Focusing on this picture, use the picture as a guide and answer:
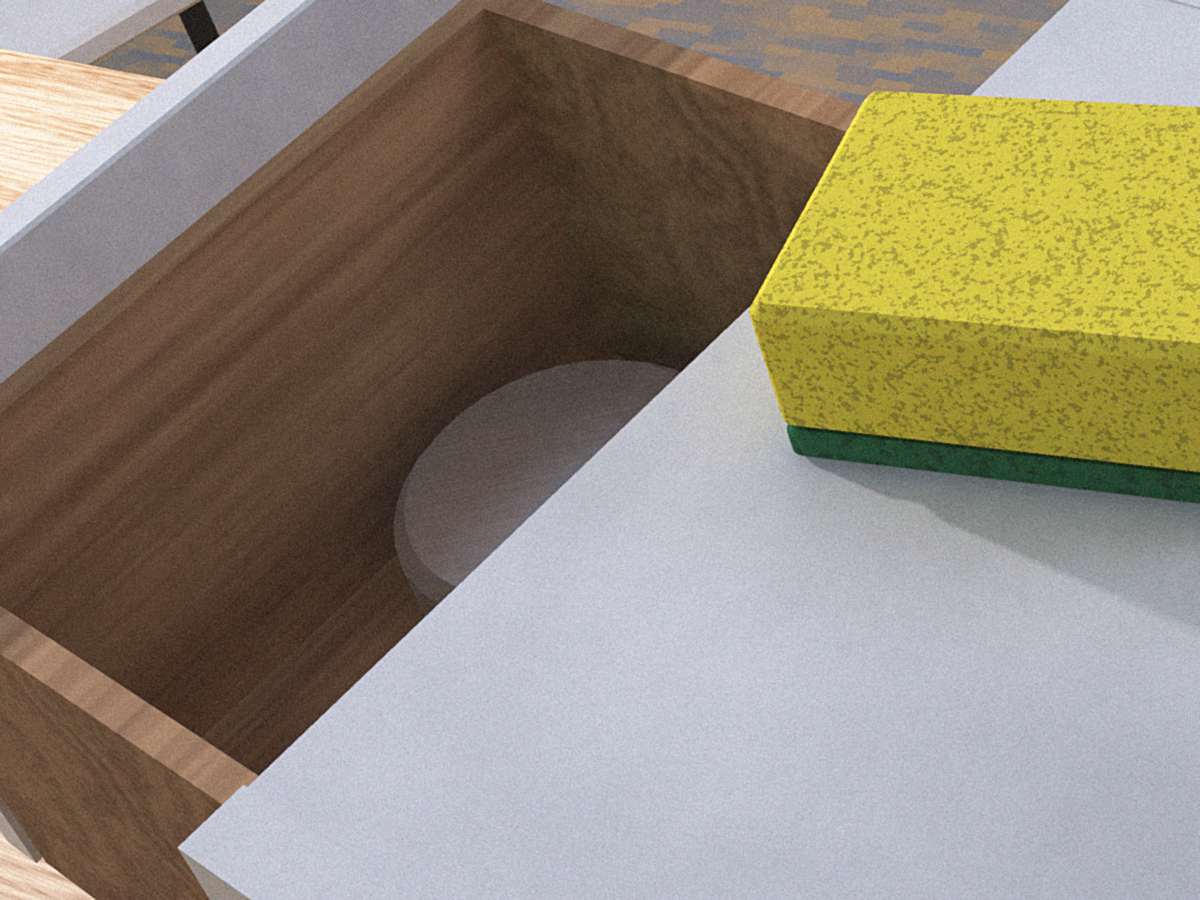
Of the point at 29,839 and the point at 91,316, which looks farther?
the point at 29,839

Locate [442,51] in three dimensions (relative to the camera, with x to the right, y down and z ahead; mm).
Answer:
(-37, -93, 634)

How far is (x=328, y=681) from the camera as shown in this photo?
2.147 feet

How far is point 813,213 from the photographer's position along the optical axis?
42.9 centimetres

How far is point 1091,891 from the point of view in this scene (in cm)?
36.3

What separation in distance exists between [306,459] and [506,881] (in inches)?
10.53

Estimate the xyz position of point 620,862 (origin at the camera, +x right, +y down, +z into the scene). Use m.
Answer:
(0.003, 0.059, 0.389)

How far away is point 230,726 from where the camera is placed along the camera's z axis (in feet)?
2.142

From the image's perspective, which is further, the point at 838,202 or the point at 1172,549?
the point at 838,202

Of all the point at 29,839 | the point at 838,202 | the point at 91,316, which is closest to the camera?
the point at 838,202

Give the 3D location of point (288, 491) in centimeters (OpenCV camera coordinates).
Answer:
(-7.4, 1.0, 64.6)

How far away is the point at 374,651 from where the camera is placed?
0.657 m

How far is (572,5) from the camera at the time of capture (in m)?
2.847

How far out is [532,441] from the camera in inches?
25.29

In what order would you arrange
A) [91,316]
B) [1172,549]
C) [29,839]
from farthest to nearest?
[29,839] → [91,316] → [1172,549]

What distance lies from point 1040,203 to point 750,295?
22.8 centimetres

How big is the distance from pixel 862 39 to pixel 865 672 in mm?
2312

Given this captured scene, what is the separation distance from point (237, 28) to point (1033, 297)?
0.265 m

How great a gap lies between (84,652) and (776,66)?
83.26 inches

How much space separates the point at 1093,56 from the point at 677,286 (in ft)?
0.618

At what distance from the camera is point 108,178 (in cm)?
58.8

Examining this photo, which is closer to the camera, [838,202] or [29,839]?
[838,202]

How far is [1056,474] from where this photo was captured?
41.4 centimetres
